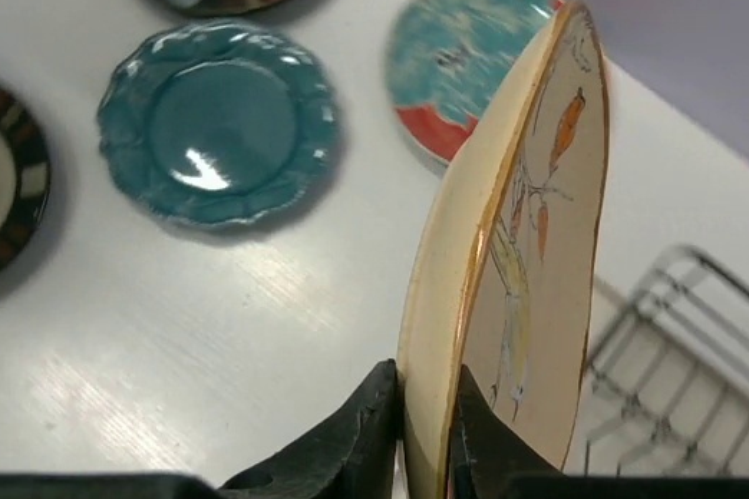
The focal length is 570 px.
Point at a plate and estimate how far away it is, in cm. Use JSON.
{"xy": [217, 115], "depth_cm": 50.9}
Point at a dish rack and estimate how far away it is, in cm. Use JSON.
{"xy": [695, 390], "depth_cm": 47.2}
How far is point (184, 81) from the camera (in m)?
0.512
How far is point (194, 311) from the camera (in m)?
0.476
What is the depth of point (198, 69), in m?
0.515
